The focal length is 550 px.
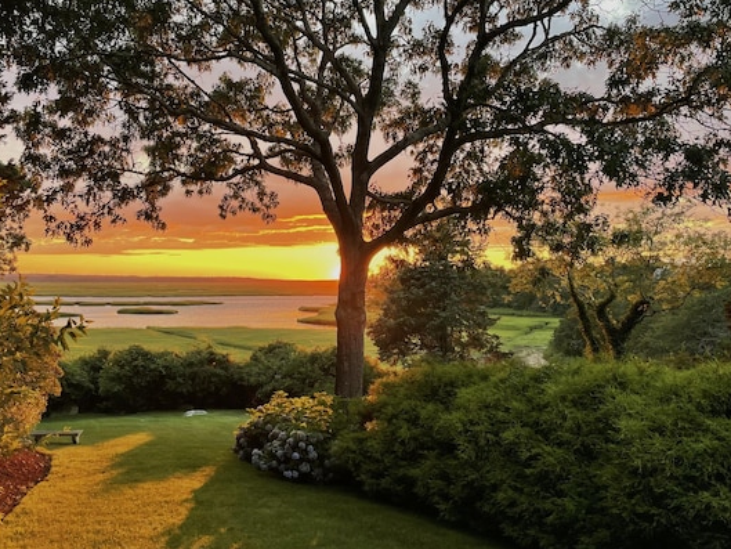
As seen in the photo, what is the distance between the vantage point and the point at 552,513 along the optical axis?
5.70 m

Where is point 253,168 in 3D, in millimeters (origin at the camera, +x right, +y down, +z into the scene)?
(-3209, -3036, 15753)

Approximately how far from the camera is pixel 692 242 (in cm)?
3105

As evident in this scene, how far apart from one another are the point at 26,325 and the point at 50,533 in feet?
14.4

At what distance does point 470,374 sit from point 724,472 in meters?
3.33

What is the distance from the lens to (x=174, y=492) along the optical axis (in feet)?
26.2

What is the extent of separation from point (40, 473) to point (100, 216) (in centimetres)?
775

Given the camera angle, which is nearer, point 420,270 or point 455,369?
point 455,369

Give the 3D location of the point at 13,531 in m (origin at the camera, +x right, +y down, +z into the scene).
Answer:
(-4.15, 3.03, 6.27)

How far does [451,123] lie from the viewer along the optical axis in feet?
38.0

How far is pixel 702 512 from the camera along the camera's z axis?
15.6 ft

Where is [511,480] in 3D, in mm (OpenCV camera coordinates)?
(1572, 2221, 6034)

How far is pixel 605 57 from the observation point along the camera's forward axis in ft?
45.1

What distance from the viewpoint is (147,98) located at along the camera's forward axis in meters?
14.1

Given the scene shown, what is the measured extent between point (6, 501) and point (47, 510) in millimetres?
901

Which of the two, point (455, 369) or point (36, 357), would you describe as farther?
point (455, 369)

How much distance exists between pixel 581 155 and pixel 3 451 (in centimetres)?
1005

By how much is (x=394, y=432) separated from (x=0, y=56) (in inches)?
434

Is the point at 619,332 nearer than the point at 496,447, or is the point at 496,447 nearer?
the point at 496,447

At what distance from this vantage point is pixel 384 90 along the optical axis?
16.9 m

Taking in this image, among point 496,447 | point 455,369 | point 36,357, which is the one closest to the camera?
point 36,357

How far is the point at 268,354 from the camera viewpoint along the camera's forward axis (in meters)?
22.6

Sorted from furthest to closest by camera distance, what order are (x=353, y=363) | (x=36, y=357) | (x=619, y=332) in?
(x=619, y=332) → (x=353, y=363) → (x=36, y=357)
